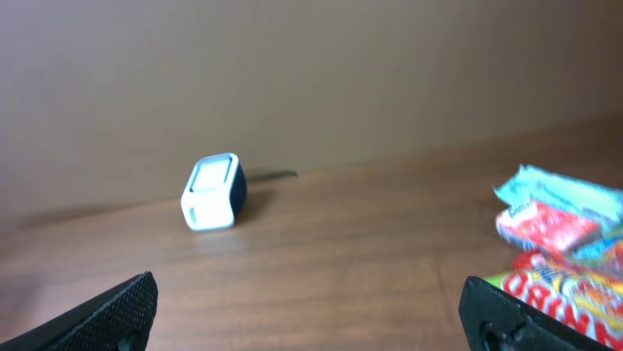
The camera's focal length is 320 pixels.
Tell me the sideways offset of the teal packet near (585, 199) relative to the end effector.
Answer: It's 299 millimetres to the right.
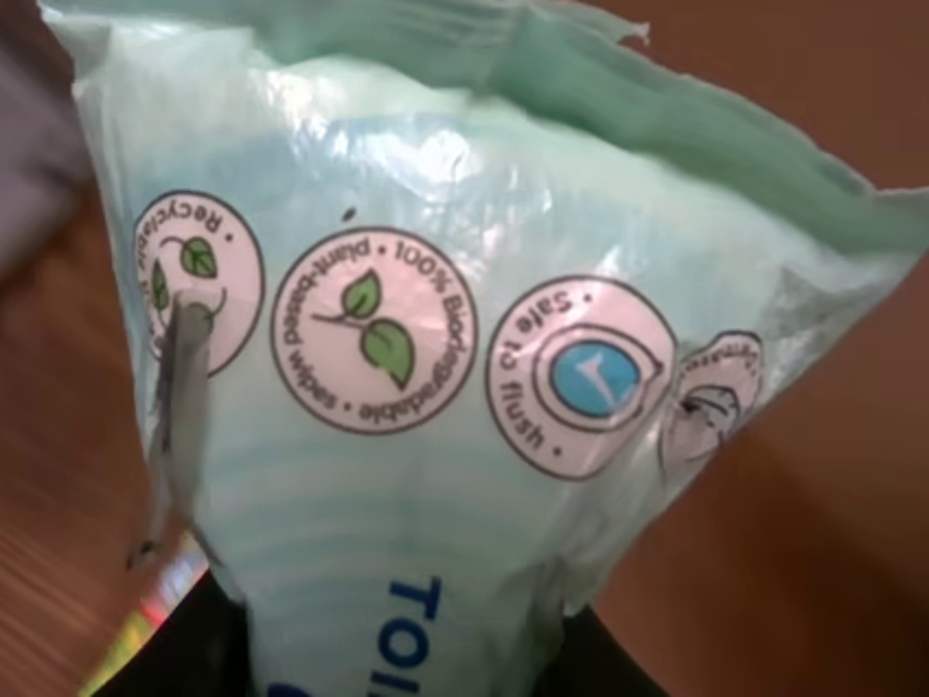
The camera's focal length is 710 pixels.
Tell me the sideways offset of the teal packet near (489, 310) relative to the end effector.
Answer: It's 11 millimetres to the right.
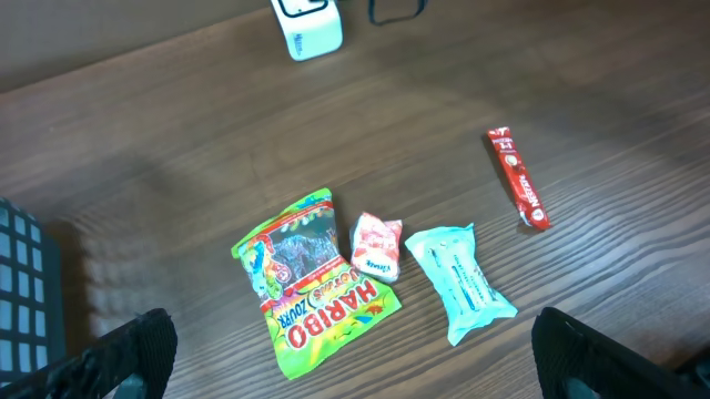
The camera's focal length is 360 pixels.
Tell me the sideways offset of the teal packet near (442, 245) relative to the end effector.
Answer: It's 96 millimetres to the right.
